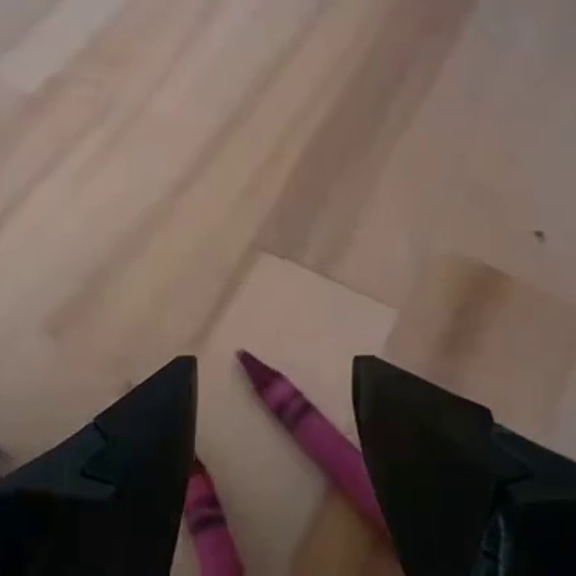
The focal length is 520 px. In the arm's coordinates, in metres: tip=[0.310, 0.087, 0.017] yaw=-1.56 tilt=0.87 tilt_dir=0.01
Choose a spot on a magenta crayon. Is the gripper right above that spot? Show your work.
Magenta crayon: pixel (285, 407)
Where the gripper would land: (277, 415)
Offset right in the picture ≈ 0.002 m
Offset up in the picture ≈ 0.002 m
Picture right, in the arm's axes = (cos(yaw), sin(yaw)) = (cos(-1.56), sin(-1.56)) = (0.011, -1.000)
Picture up, in the arm's axes = (-sin(yaw), cos(yaw)) = (1.000, 0.011)
Move = offset right × picture right + offset up × picture up = 0.002 × (0.011, -1.000) + 0.002 × (1.000, 0.011) = (0.002, -0.002) m
Target = tip + move = (0.310, 0.087) + (0.002, -0.002) = (0.312, 0.085) m
Length of the move = √(0.002² + (-0.002)²) = 0.003 m
Lined up (within 0.02 m)? 0.003 < 0.02, so yes
